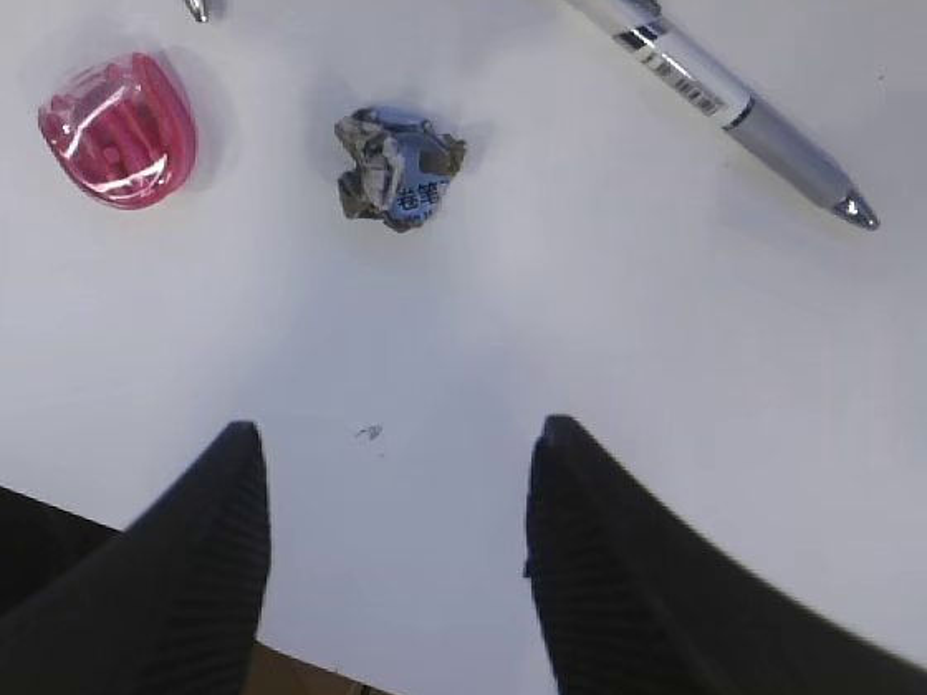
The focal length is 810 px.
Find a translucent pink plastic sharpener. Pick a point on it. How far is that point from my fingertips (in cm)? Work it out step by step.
Where the fingertips would meet: at (393, 441), depth ≈ 12.1 cm
Translucent pink plastic sharpener: at (116, 128), depth ≈ 23.1 cm
Ahead = object depth − fingertip depth = 23.1 − 12.1 = 11.0 cm
Right of the fingertips ≈ -7.9 cm
Down from the fingertips ≈ -6.6 cm
Distance = √(ahead² + right² + down²) = √(11.0² + (-7.9)² + (-6.6)²) = 15.1 cm
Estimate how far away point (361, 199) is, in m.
0.231
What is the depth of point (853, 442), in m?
0.267
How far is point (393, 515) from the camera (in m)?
0.284
